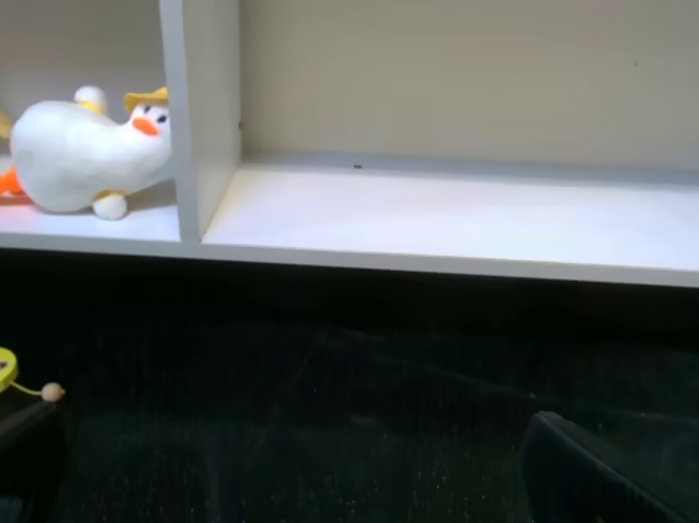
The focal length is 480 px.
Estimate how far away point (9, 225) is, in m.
0.328
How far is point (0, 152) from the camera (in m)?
0.433
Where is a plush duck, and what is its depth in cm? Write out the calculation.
Location: (89, 159)
Edge pixels: (56, 211), (58, 102)
Size in pixels = sqrt((58 - 56)^2 + (211 - 102)^2) = 109 px
Actual size ≈ 7.4 cm
Distance = focal length * actual size / size in pixels = 480 * 7.4 / 109 = 32.6 cm
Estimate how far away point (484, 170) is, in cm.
44.5
